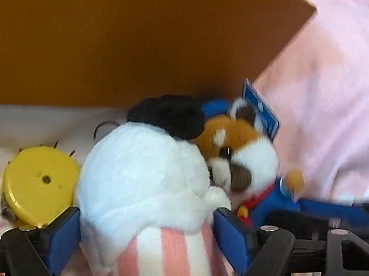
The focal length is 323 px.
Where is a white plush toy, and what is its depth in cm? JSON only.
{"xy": [146, 186], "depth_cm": 14.0}
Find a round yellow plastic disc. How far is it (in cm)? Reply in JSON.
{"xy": [40, 184], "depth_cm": 16.2}
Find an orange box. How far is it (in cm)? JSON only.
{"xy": [42, 10], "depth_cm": 13.7}
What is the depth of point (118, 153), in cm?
15.0
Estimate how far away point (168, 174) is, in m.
0.14
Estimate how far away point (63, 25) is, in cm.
14.8
